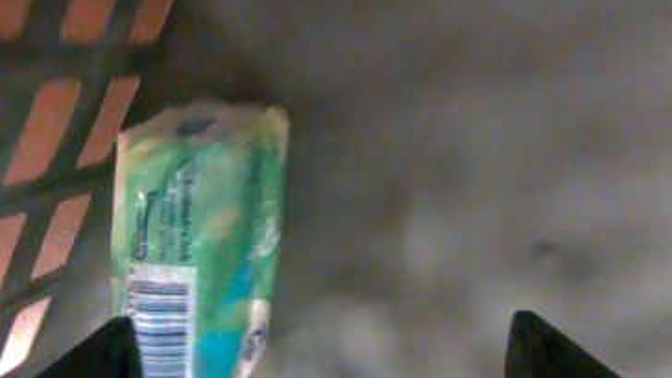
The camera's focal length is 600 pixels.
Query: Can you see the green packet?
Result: Yes
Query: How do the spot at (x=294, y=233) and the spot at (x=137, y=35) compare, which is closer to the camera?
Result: The spot at (x=137, y=35)
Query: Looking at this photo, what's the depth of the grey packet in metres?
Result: I don't see a grey packet.
